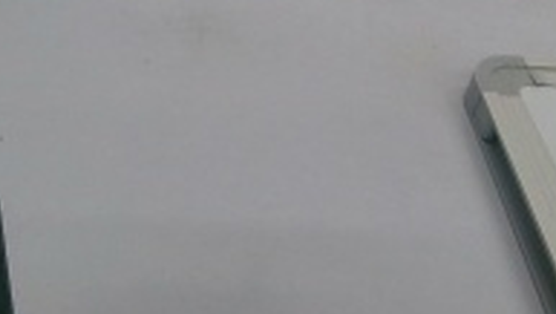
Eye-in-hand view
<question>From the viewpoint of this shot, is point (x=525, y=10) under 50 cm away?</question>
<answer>yes</answer>
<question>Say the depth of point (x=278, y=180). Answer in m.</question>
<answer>about 0.221 m</answer>
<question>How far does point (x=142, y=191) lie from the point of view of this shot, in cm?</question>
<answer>about 20.9 cm</answer>
